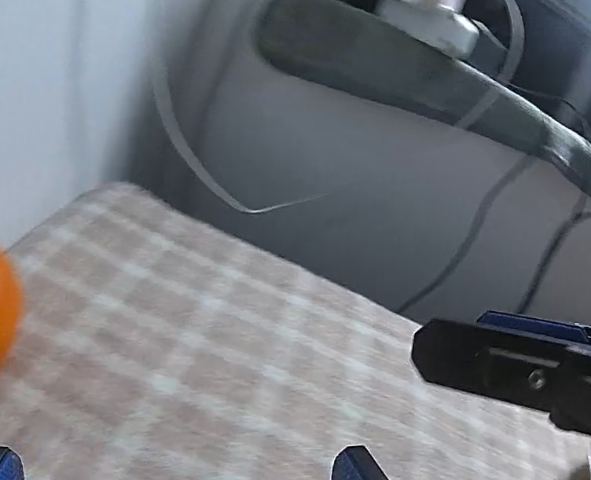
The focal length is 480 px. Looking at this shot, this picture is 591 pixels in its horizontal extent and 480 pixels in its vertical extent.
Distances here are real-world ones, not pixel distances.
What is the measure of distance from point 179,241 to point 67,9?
16.9cm

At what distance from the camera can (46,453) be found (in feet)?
0.508

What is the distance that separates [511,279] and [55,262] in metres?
0.442

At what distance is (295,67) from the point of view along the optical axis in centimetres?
43.4

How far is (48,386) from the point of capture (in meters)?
0.183

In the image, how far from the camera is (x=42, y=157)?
0.817 ft

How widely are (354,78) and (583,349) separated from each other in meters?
0.372

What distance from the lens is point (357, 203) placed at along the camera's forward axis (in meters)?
0.483

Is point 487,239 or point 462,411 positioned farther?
point 487,239

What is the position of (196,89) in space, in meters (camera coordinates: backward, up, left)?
(-0.462, 0.153, 0.092)

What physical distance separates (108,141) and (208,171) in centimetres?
16.2

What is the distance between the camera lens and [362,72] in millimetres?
429

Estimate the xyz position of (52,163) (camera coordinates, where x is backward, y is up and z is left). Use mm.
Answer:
(-265, 51, 144)

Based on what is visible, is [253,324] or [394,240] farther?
[394,240]

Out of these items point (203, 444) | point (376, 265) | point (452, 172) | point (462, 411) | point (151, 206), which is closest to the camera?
point (203, 444)

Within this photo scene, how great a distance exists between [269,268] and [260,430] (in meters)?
0.142

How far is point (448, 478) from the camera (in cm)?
23.9

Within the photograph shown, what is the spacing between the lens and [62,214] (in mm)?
293

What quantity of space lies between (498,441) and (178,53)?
1.311 feet

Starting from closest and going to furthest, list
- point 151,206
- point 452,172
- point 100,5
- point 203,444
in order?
1. point 203,444
2. point 100,5
3. point 151,206
4. point 452,172

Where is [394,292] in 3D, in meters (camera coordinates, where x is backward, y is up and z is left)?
(-0.512, -0.053, -0.107)

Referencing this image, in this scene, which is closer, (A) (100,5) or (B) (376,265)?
(A) (100,5)

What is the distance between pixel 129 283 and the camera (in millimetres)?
264
